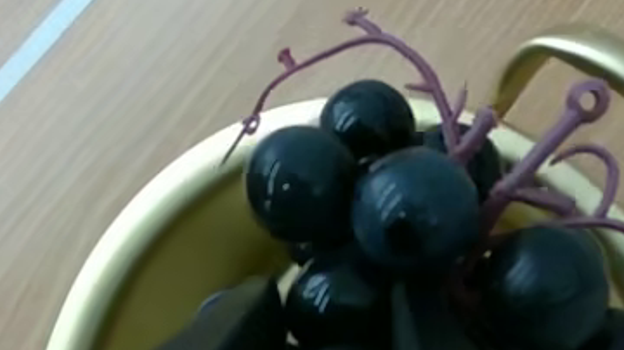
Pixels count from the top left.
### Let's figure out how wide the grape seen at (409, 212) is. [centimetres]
Close to 2.1 cm.

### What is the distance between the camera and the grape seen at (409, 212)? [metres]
It's roughly 0.108 m from the lens.

